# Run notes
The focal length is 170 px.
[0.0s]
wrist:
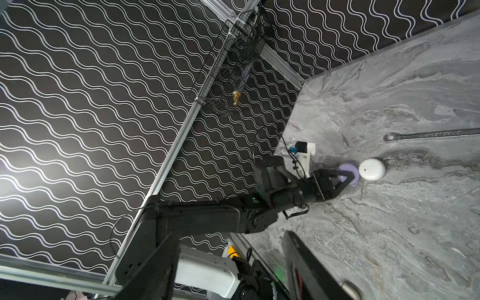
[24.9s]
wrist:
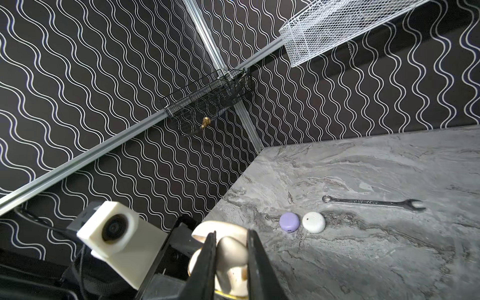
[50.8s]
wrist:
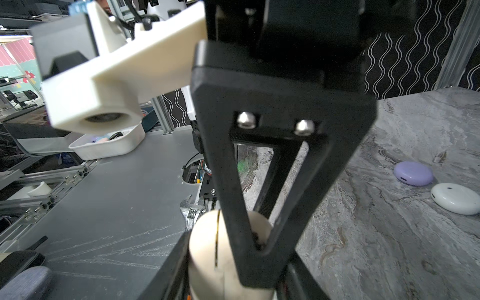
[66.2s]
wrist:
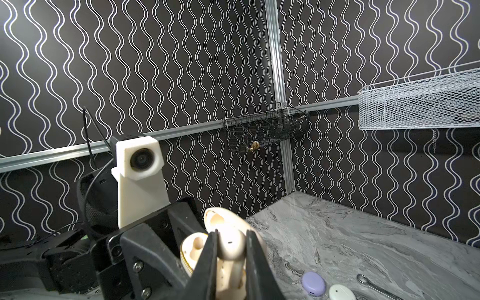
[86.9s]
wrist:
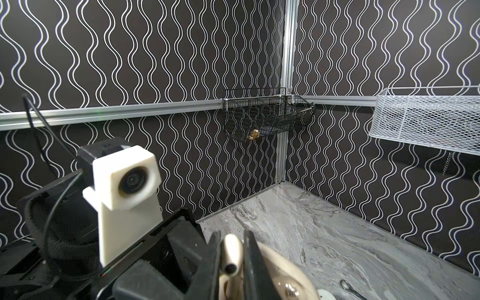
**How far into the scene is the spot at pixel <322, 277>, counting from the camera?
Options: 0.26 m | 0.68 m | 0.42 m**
0.42 m

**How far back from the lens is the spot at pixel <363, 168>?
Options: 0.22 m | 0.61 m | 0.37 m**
0.61 m

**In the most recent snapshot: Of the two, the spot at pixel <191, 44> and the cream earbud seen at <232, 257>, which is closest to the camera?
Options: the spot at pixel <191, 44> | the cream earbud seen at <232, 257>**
the cream earbud seen at <232, 257>

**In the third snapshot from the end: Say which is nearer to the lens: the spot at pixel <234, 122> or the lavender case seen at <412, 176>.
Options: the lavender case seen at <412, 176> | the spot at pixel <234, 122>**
the spot at pixel <234, 122>

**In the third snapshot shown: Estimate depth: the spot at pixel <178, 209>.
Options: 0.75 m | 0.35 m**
0.35 m

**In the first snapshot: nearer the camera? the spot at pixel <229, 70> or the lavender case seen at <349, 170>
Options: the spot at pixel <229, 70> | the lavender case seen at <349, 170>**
the lavender case seen at <349, 170>

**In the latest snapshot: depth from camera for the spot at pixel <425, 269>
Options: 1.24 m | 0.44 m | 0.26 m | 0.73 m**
0.44 m

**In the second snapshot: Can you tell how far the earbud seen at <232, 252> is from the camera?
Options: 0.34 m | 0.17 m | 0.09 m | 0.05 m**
0.09 m

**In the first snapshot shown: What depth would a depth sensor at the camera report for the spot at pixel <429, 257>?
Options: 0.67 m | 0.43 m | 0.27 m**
0.27 m

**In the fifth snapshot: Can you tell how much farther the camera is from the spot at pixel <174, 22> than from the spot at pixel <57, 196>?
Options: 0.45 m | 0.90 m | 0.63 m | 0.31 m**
0.31 m

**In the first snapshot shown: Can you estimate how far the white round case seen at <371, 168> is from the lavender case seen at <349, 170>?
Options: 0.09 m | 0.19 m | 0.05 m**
0.05 m

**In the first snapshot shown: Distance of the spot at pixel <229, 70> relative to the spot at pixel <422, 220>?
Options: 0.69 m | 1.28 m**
0.69 m

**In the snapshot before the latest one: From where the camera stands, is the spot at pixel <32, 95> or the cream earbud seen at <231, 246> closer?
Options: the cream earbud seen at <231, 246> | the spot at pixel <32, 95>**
the cream earbud seen at <231, 246>

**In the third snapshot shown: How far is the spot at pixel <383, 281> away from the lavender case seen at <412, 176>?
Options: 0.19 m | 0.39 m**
0.19 m

